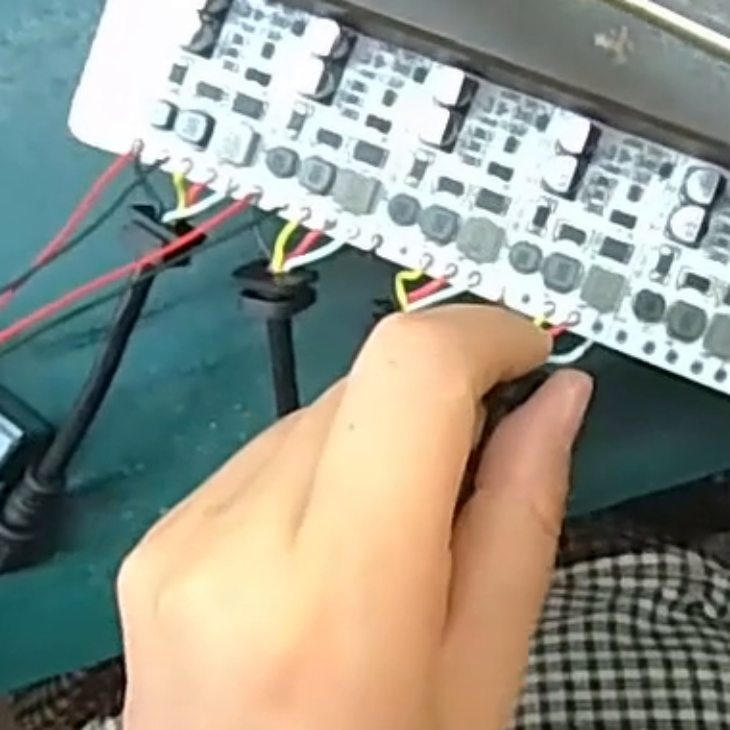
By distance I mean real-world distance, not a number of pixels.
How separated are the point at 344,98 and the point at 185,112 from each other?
29 millimetres

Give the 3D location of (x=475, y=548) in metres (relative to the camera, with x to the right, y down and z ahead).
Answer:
(0.018, 0.030, 0.193)

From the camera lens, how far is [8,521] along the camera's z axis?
0.25 metres

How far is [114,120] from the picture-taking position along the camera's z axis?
0.716 feet

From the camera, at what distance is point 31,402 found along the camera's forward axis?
259mm

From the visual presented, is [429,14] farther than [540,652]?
No

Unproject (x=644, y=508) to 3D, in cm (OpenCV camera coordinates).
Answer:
(8.9, 4.6, 36.7)

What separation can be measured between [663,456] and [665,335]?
0.06 metres

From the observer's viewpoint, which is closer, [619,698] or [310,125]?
[310,125]

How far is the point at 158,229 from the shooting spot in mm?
214

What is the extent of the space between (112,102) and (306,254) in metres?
0.05

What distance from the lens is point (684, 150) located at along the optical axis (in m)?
0.20

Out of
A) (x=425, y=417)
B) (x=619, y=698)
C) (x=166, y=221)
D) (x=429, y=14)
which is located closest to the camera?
(x=425, y=417)

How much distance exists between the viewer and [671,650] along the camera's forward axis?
32.2 cm

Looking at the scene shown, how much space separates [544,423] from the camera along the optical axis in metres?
0.20

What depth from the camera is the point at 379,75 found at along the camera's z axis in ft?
0.68

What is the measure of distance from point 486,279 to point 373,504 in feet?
0.21

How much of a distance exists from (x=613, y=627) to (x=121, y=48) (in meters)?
0.21

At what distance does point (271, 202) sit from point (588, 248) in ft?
0.19

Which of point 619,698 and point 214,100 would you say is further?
point 619,698

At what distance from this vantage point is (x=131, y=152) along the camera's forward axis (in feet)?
0.71

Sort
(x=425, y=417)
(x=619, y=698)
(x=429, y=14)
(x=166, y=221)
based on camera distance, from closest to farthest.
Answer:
(x=425, y=417), (x=429, y=14), (x=166, y=221), (x=619, y=698)

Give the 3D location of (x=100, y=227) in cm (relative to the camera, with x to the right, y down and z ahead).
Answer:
(-4.8, -2.5, 21.7)
